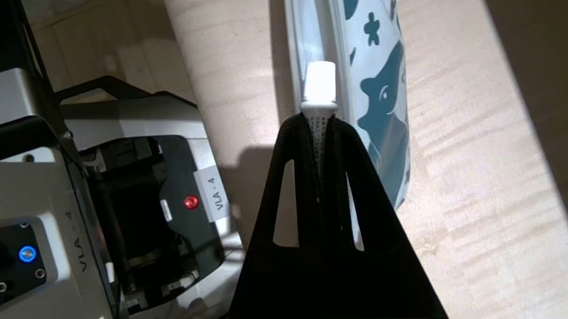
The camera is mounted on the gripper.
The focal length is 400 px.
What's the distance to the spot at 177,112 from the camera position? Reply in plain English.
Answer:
Looks like 79.9 centimetres.
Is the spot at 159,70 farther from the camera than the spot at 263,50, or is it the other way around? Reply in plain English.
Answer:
I'd go with the spot at 159,70.
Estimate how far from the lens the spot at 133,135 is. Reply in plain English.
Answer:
The camera is 79.8 centimetres from the spot at 133,135.
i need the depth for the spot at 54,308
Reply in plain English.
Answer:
Depth: 32.4 centimetres.
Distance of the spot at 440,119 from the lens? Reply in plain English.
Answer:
The spot at 440,119 sits about 26.2 centimetres away.
